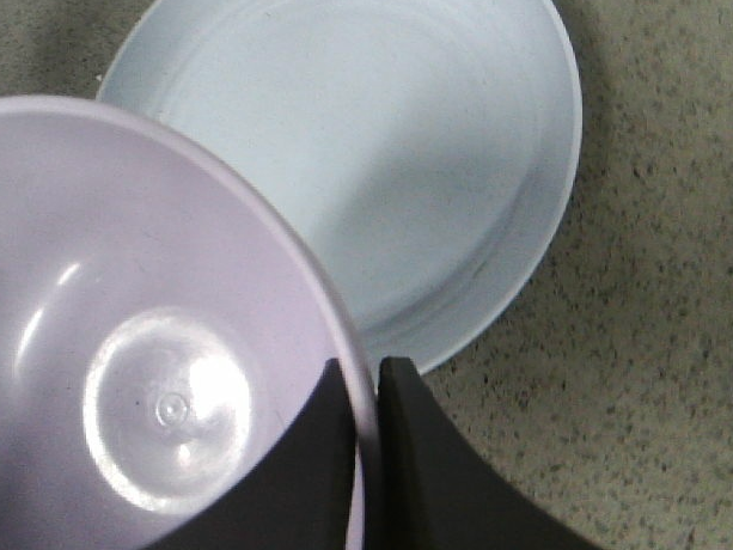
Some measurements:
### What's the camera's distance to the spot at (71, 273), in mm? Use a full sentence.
Looking through the camera, the spot at (71, 273) is about 154 millimeters away.

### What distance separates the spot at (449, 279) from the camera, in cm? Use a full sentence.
The camera is separated from the spot at (449, 279) by 23.1 centimeters.

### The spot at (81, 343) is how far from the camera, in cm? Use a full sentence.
Along the camera's viewing axis, the spot at (81, 343) is 16.0 centimeters out.

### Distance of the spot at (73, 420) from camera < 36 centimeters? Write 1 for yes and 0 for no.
1

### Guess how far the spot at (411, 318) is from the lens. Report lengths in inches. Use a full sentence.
The distance from the camera to the spot at (411, 318) is 9.1 inches.

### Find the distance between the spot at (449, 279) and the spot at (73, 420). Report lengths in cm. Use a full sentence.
The segment joining the spot at (449, 279) and the spot at (73, 420) has a length of 13.6 centimeters.

